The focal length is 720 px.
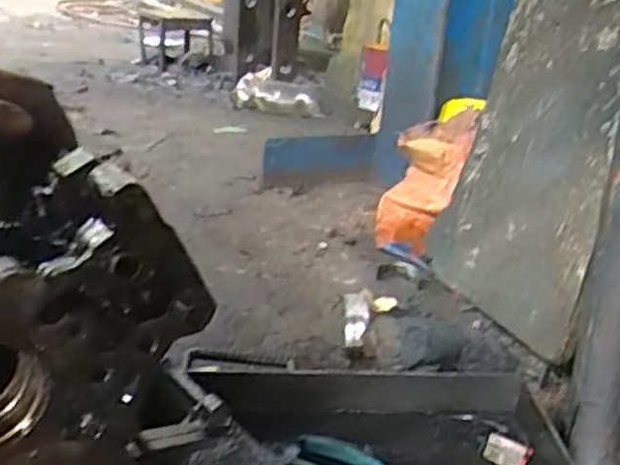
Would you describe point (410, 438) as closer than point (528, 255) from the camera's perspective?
Yes

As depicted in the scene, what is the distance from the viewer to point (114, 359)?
11.29 inches

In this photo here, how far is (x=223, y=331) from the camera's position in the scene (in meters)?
0.943

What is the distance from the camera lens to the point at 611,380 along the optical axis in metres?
0.698

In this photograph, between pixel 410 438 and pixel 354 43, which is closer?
pixel 410 438

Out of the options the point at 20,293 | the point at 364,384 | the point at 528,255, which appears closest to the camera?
the point at 20,293

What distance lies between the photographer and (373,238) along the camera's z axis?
132.0 centimetres

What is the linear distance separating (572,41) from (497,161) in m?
0.225

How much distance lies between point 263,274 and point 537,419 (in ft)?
1.669

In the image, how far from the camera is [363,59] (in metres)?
2.328

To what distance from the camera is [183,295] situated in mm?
297

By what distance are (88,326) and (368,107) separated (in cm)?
195.4

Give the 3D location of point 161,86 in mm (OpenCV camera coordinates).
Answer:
(-519, -511, 2577)

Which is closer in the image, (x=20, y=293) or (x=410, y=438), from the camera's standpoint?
(x=20, y=293)

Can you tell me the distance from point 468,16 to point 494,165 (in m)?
0.377

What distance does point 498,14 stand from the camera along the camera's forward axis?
124.8cm

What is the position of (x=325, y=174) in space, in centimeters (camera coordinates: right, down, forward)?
(3.4, -12.2, 152.9)

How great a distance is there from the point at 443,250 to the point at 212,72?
160.7cm

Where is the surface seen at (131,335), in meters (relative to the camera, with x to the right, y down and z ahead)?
(-0.069, 0.040, 0.286)

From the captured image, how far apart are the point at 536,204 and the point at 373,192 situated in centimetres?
56.8

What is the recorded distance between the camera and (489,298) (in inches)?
39.73

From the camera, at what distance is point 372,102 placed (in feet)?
7.045

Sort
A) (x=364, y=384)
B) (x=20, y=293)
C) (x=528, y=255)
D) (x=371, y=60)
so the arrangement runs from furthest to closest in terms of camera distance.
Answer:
(x=371, y=60)
(x=528, y=255)
(x=364, y=384)
(x=20, y=293)
